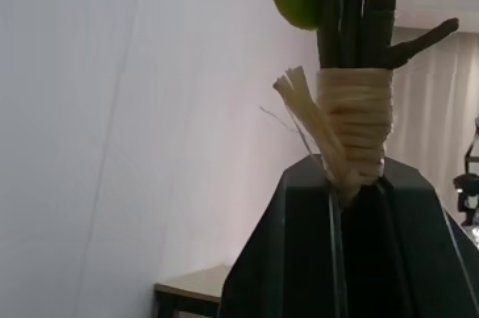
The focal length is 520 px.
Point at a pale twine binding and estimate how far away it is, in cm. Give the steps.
Position in the image: (349, 124)
Edges: (314, 139), (391, 94)
Apparent span = √((391 − 314)² + (139 − 94)²) = 89 px
Actual span ≈ 1.5 cm
Depth = focal length × actual span ÷ apparent span = 520 × 1.5 ÷ 89 = 8.8 cm
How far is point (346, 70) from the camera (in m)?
0.085
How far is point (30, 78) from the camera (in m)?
0.834
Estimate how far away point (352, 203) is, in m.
0.080
